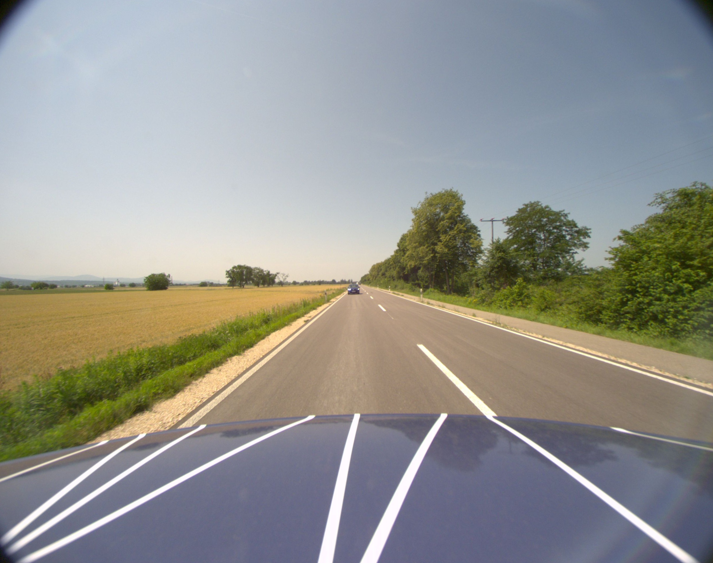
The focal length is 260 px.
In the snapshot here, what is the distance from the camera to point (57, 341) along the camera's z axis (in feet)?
36.7

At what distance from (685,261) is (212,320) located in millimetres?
21877

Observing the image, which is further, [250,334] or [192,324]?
[192,324]

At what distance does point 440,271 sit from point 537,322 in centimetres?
4050

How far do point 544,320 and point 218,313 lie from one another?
21806mm

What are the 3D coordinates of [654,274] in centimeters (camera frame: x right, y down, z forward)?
(983, -23, 844)

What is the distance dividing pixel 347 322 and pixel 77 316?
22510 mm

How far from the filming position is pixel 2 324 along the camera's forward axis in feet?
54.4

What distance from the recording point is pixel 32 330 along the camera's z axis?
13.9 m

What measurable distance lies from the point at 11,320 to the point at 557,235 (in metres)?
61.5

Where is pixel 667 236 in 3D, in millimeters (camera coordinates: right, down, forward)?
(11419, -1638, 9400)

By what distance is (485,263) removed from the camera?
2583cm

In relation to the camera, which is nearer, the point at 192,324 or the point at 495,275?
the point at 192,324

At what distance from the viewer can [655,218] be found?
1118cm

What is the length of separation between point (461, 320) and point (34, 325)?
2515cm

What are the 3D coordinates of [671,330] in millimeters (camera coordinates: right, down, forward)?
(9475, 1468, 7655)

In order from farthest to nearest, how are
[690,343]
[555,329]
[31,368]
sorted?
[555,329] → [31,368] → [690,343]

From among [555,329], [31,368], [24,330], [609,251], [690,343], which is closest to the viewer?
[690,343]

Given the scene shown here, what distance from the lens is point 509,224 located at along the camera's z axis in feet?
157

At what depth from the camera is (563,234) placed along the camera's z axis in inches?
1636

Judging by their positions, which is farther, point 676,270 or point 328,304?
point 328,304

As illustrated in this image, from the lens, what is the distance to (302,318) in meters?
13.4

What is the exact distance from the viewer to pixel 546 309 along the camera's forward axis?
1337cm
